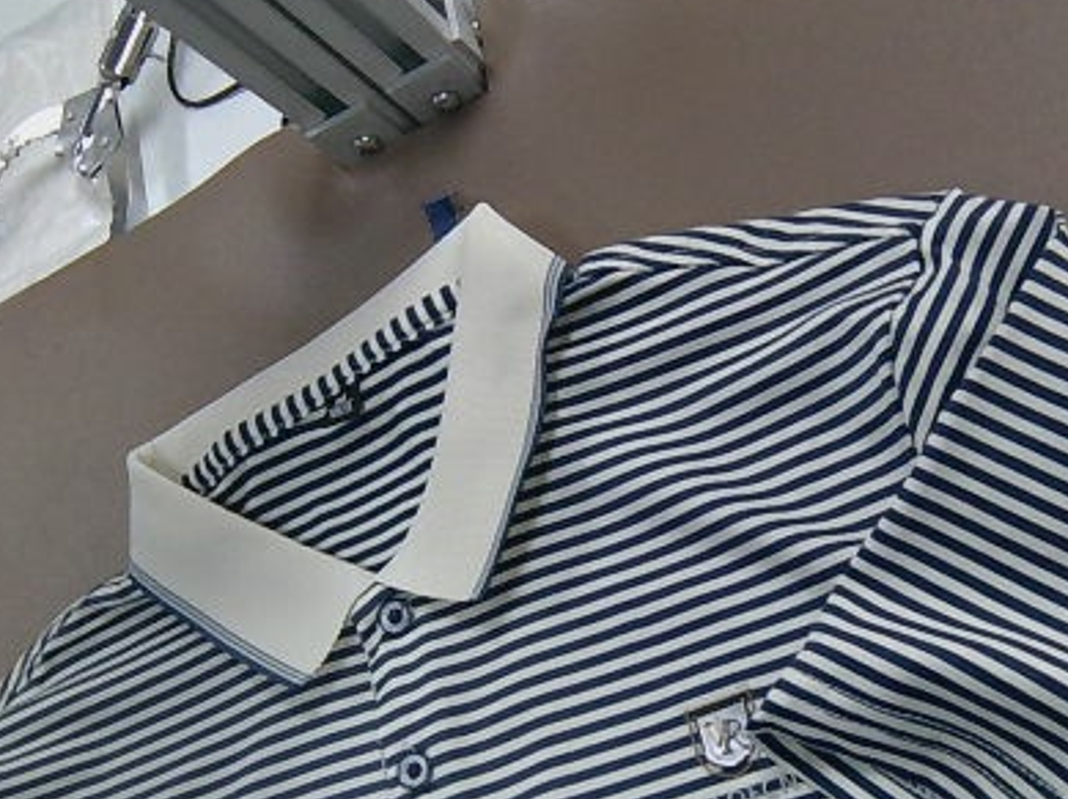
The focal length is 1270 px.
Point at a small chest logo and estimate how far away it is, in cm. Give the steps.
Pixel: (723, 739)
Edges: (717, 703), (732, 776)
Apparent span = √((732 - 717)² + (776 - 703)²) = 75 px
True span ≈ 2.0 cm
Distance from the camera = focal length × true span / apparent span = 1270 × 2.0 / 75 = 33.9 cm
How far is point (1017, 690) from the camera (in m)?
0.30
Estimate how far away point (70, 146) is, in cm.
66.2
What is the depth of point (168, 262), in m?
0.49
